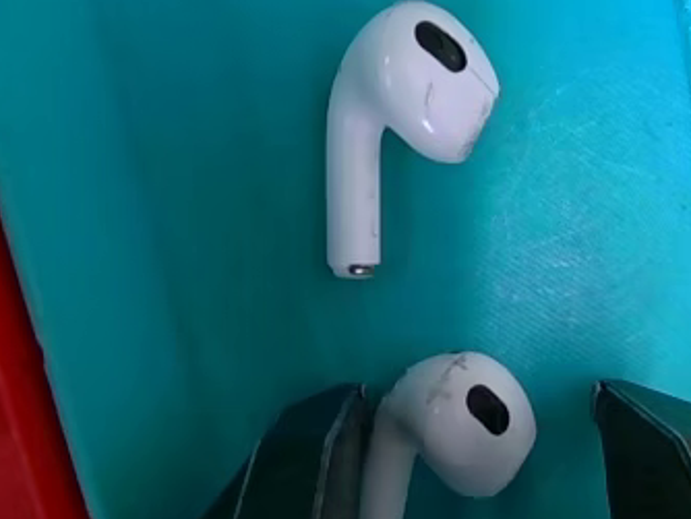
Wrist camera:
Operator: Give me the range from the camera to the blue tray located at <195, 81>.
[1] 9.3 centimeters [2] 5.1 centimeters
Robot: 1
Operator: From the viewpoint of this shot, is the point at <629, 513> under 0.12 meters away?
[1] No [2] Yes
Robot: 2
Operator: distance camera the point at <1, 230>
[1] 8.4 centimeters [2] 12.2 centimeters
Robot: 1
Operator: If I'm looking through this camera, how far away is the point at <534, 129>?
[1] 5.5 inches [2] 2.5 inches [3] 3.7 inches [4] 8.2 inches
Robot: 3
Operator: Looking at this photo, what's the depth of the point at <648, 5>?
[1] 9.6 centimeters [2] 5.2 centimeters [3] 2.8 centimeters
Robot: 1
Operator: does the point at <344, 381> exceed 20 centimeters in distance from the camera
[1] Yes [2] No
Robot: 2
